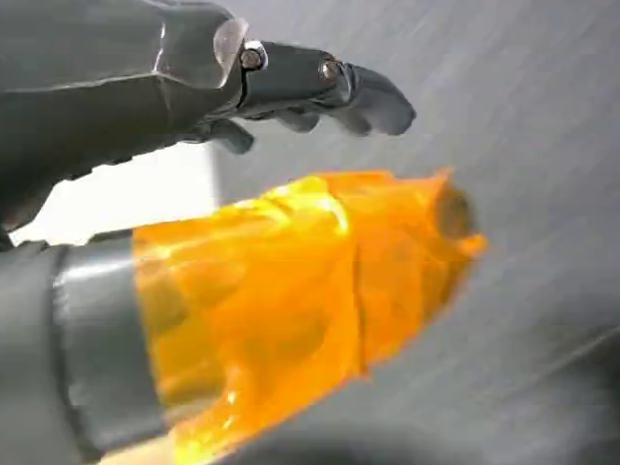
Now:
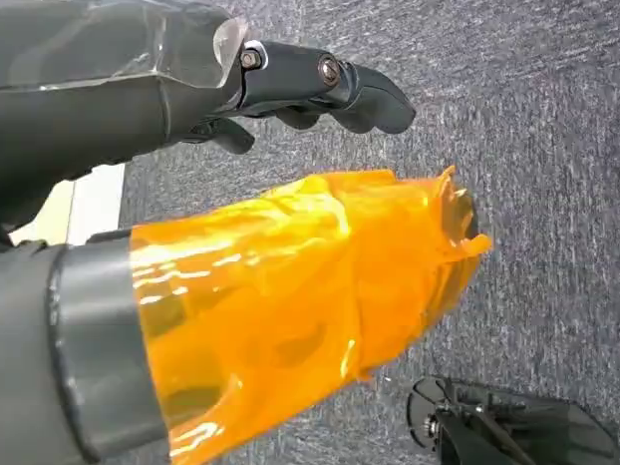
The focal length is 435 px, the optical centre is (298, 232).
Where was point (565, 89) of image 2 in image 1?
out of view
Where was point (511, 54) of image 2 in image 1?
out of view
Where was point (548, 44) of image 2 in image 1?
out of view
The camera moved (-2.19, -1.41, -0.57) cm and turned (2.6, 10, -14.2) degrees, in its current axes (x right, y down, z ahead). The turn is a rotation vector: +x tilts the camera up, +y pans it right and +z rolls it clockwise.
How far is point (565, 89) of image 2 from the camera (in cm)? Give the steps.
Match in image 1: out of view, so can't triangulate
Depth by eye ≈ 52.1 cm
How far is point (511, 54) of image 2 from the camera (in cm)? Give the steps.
Match in image 1: out of view, so can't triangulate
Depth by eye ≈ 56.6 cm
